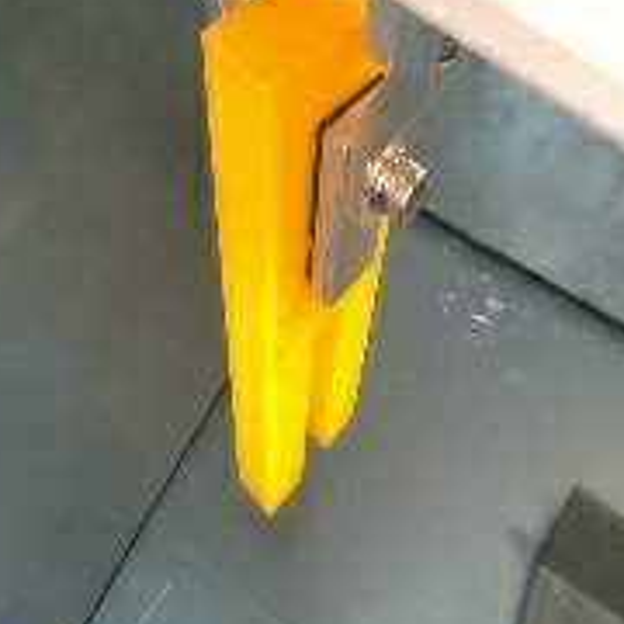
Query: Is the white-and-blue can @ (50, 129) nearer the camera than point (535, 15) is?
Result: No white-and-blue can in view, so I can't say.
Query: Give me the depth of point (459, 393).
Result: 37.3 centimeters
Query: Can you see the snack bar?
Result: No
